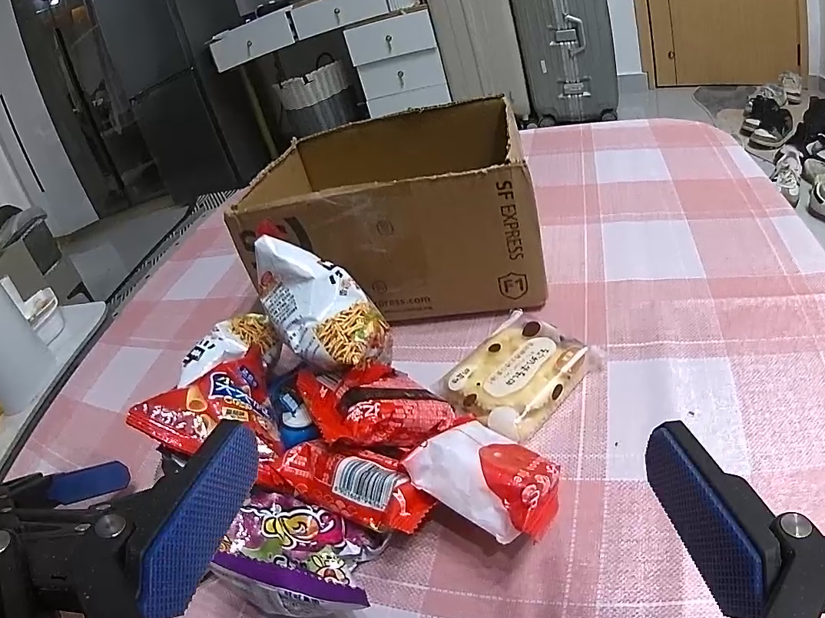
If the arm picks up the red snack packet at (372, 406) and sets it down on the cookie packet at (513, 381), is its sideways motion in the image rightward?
Yes
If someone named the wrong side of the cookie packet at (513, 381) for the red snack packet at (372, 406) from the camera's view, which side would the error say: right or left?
Right
